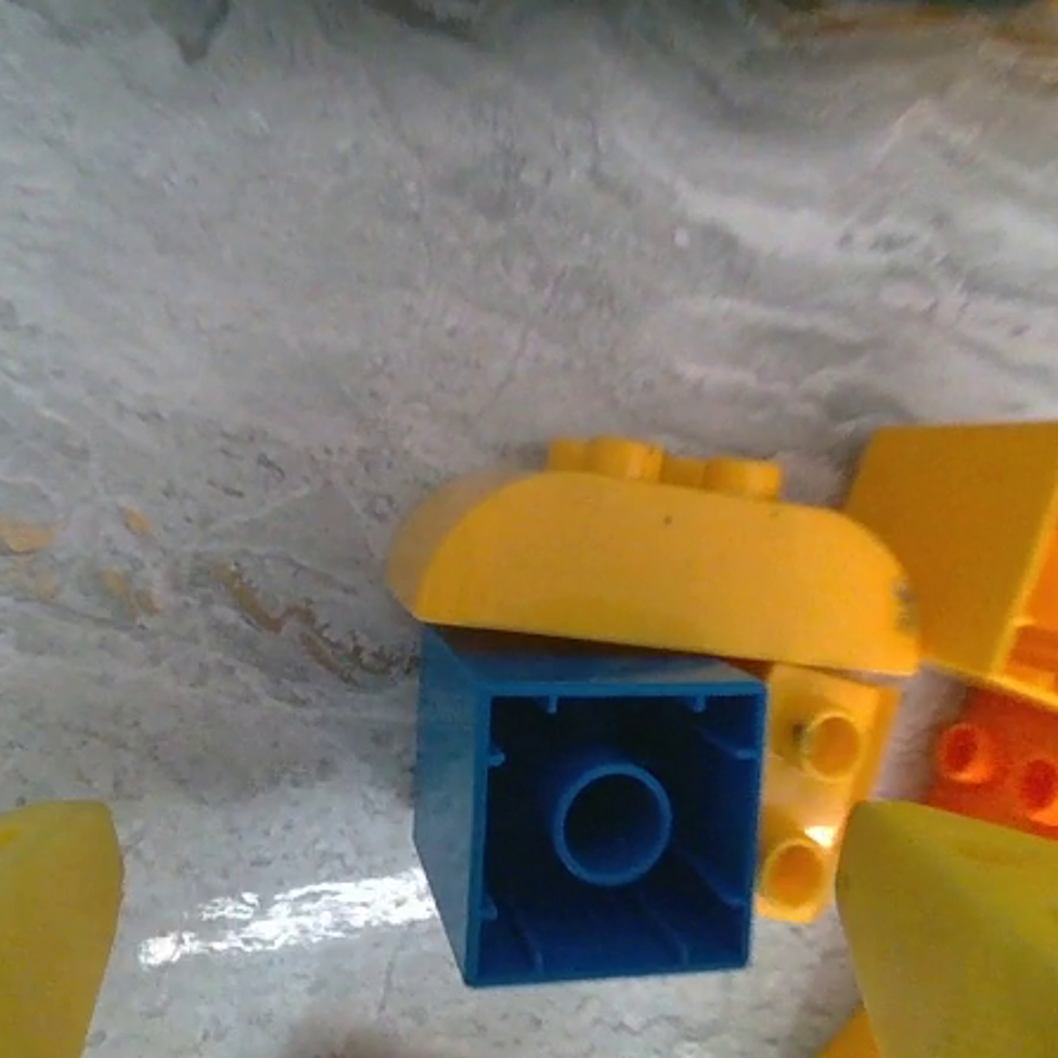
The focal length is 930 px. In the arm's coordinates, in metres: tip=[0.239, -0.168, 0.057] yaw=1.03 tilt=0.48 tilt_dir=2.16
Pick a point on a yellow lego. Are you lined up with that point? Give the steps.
Yellow lego: pixel (1052, 540)
Spot straight below the gripper: (469, 837)
Error right in the picture ≈ 0.074 m
Error up in the picture ≈ 0.030 m
Picture right, in the arm's axes = (cos(yaw), sin(yaw)) = (cos(1.03), sin(1.03)) = (0.515, 0.857)
Picture up, in the arm's axes = (-sin(yaw), cos(yaw)) = (-0.857, 0.515)
Move = error right * picture right + error up * picture up = 0.074 * (0.515, 0.857) + 0.030 * (-0.857, 0.515) = (0.012, 0.079) m
Target = tip + move = (0.239, -0.168) + (0.012, 0.079) = (0.251, -0.089) m
Length of the move = sqrt(0.012^2 + 0.079^2) = 0.080 m
Lined up (within 0.02 m)? 0.080 >= 0.02, so no
